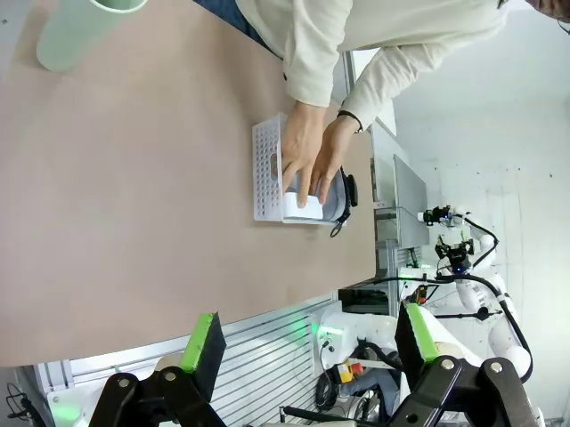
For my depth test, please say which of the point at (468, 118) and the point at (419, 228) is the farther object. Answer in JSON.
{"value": "point at (468, 118)"}
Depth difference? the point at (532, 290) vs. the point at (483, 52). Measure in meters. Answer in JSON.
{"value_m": 0.35}
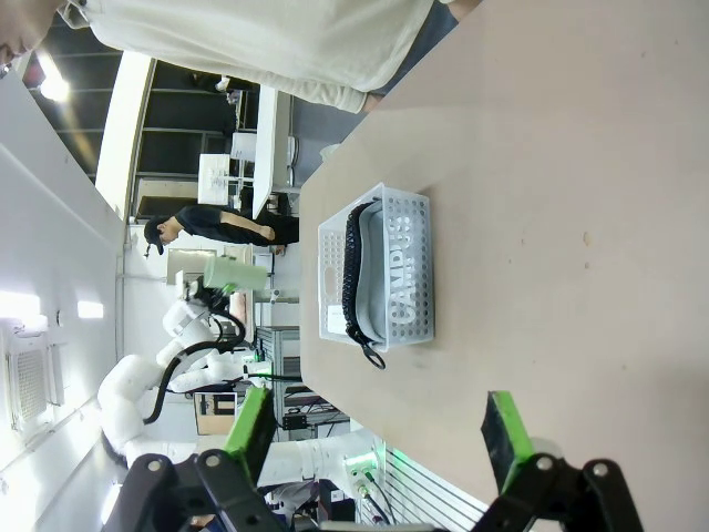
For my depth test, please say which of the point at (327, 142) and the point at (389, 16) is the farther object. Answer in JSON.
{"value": "point at (327, 142)"}
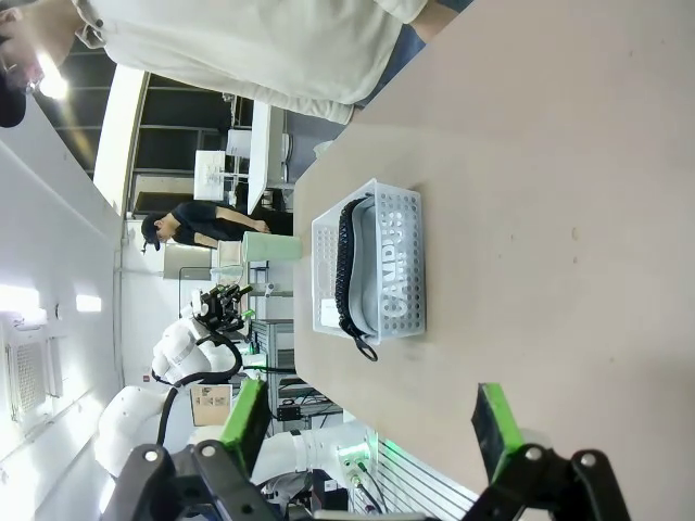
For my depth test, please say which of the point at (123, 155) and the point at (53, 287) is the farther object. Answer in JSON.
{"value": "point at (123, 155)"}
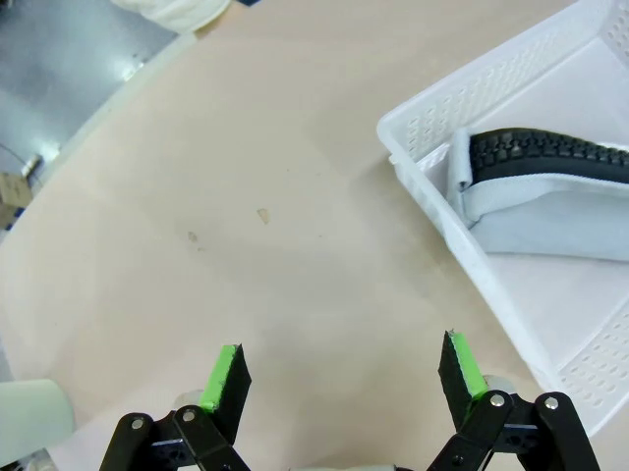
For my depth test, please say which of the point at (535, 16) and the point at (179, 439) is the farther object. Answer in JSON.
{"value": "point at (535, 16)"}
